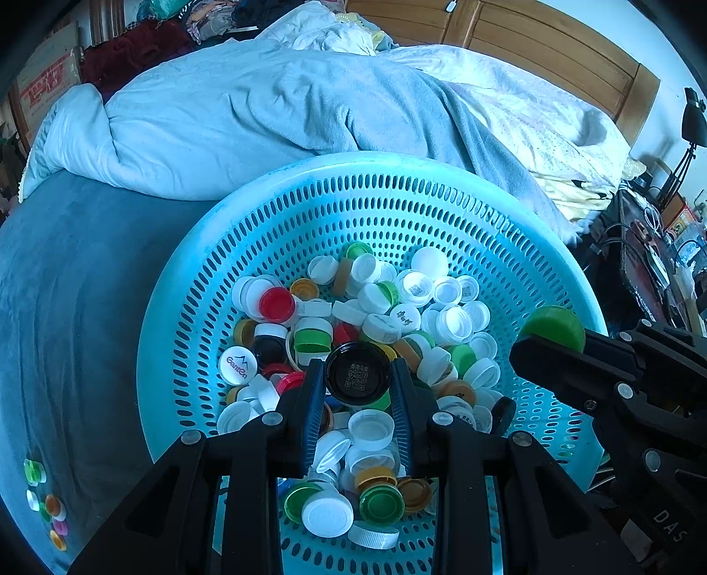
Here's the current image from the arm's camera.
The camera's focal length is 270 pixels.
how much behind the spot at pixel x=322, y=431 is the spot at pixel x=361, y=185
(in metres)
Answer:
By about 0.085 m.
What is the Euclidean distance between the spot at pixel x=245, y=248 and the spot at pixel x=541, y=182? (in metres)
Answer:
About 0.476 m.
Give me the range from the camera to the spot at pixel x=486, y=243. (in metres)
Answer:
It's about 0.257 m away.
